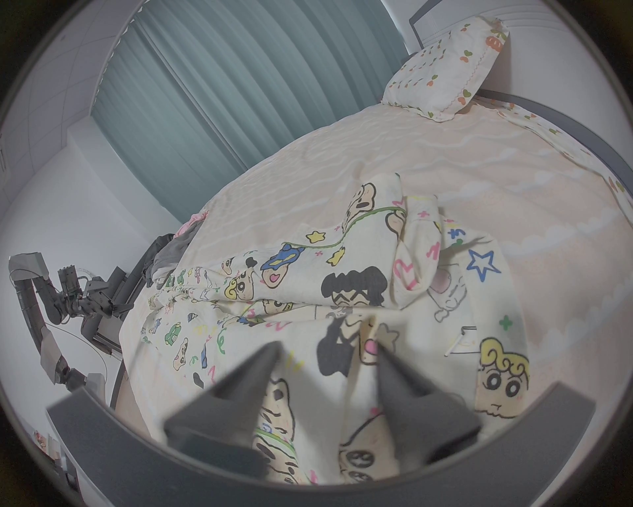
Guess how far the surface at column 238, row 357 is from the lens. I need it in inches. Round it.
Approximately 4in
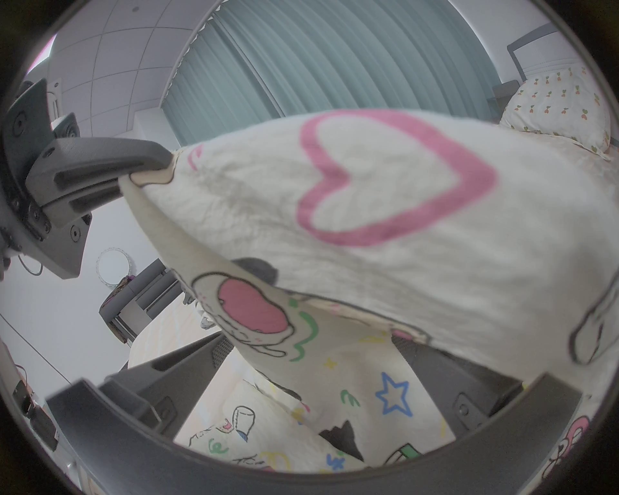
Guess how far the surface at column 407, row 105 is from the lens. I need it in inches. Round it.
Approximately 32in
